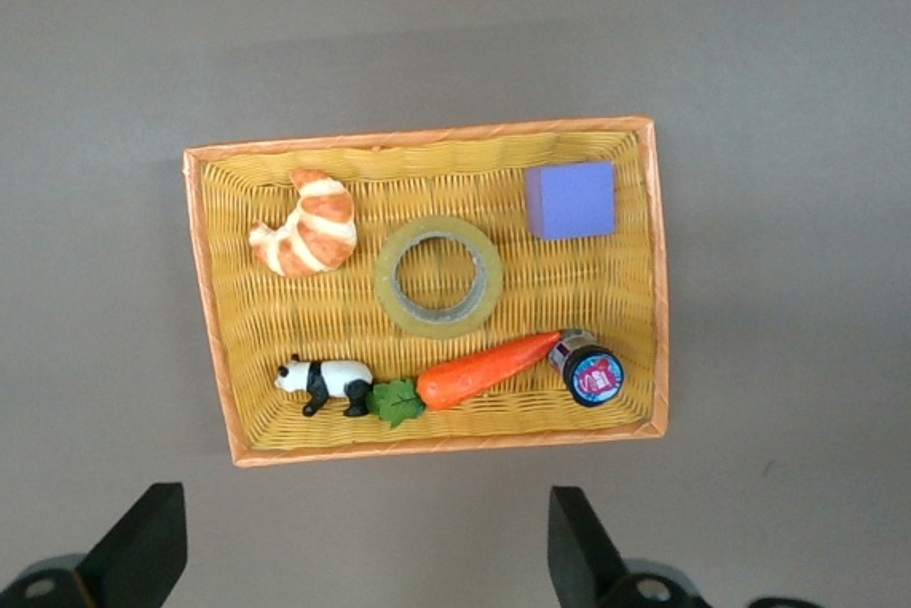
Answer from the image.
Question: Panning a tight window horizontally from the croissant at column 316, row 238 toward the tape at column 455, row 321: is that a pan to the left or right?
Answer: right

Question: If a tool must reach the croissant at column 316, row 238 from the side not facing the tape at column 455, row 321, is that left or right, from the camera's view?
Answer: left

